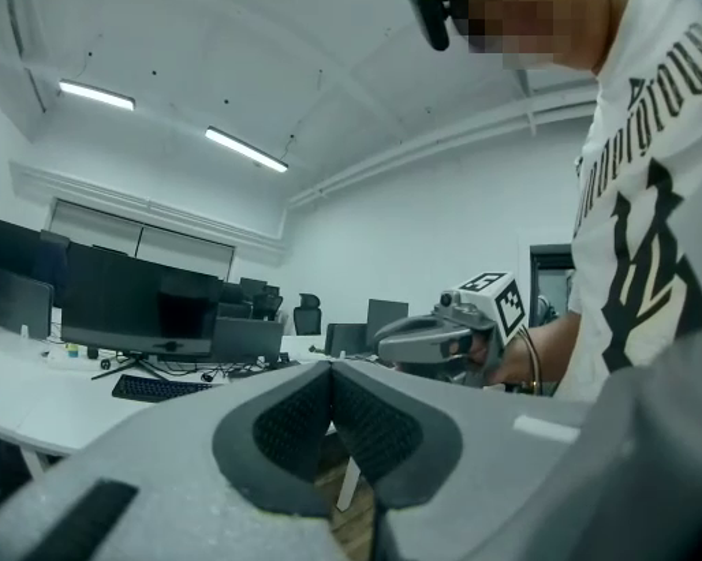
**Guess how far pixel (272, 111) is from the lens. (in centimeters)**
212.5 cm, roughly.

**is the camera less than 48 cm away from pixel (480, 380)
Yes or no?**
Yes.

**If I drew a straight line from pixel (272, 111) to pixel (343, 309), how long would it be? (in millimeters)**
Around 2962 mm.

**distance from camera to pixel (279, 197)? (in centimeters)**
382.5 cm from the camera.

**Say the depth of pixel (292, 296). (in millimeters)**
3759 mm, roughly.

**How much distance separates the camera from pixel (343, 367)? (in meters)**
I'd estimate 0.104 m.

